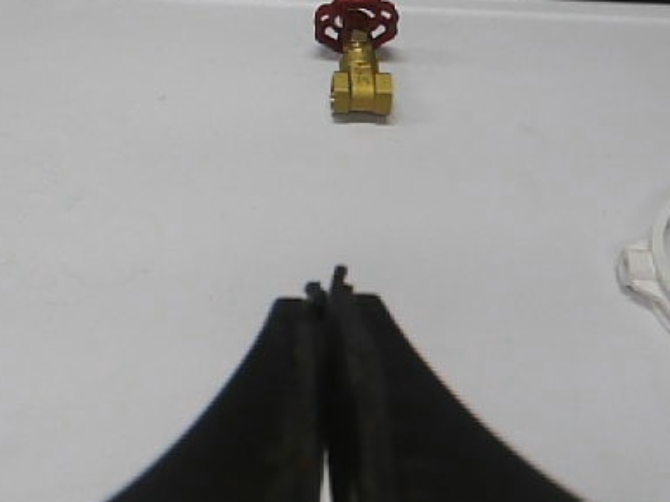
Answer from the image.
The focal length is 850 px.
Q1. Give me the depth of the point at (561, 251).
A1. Around 438 mm.

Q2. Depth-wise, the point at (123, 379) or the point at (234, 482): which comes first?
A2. The point at (234, 482).

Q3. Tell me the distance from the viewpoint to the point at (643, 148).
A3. Around 495 mm.

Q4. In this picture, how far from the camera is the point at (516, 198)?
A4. Around 461 mm.

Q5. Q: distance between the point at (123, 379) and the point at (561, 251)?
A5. Around 223 mm.

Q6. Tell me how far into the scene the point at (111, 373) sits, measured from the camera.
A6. Around 372 mm.

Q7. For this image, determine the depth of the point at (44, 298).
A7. Around 393 mm.

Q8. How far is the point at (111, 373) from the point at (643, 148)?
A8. Around 321 mm.

